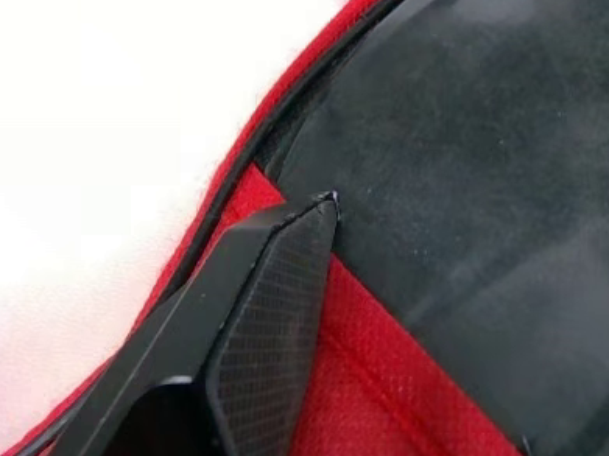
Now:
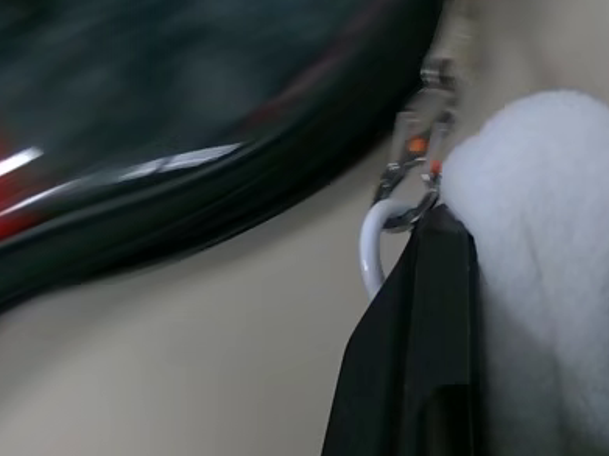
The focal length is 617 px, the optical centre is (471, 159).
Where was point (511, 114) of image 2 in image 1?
out of view
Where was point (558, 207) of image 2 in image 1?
out of view
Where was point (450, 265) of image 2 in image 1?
on the gripper
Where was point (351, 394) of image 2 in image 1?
on the gripper
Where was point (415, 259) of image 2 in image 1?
on the gripper
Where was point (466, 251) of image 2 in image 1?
on the gripper
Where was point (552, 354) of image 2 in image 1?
out of view
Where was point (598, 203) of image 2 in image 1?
out of view
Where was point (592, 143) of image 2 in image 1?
out of view
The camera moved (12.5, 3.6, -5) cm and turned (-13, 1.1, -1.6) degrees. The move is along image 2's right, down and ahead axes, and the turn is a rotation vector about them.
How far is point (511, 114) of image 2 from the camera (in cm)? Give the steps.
Match in image 1: out of view, so can't triangulate
Estimated depth ≈ 8.2 cm
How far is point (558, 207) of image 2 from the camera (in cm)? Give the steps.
Match in image 1: out of view, so can't triangulate
Estimated depth ≈ 7.0 cm
